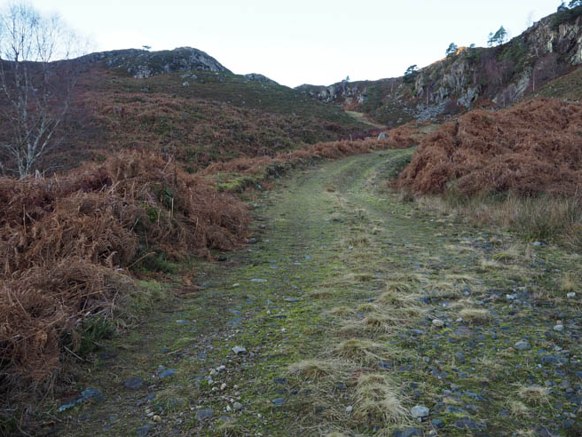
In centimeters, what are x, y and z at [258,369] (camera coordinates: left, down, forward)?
(30, 142, 342)

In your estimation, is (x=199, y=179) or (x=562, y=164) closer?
(x=199, y=179)

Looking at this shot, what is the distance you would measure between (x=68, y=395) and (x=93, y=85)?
161 feet

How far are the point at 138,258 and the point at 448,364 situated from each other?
484 cm

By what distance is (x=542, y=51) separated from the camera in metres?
59.9

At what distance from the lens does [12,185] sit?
20.8ft

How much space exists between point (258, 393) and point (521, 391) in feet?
6.95

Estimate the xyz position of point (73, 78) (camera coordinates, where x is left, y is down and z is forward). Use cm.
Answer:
(1444, -929, 2509)

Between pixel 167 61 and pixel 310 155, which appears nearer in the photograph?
pixel 310 155

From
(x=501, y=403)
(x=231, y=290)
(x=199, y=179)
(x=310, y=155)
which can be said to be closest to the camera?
(x=501, y=403)

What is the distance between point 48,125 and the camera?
21.7 meters

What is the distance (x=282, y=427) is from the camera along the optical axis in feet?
8.61

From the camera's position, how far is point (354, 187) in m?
16.4

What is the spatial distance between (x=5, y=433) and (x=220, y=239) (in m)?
5.32

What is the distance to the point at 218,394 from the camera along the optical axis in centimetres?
309

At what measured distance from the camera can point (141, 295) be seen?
4.97 m

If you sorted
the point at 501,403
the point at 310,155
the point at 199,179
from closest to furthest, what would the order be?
the point at 501,403
the point at 199,179
the point at 310,155

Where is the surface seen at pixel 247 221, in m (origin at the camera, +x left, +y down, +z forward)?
(1.14, 0.09, 9.64)

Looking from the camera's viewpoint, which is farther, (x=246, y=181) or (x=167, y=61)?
(x=167, y=61)

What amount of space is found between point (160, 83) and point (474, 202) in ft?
176

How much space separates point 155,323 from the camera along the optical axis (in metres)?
4.47

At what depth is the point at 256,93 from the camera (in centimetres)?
5765

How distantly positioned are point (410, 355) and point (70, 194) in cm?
623
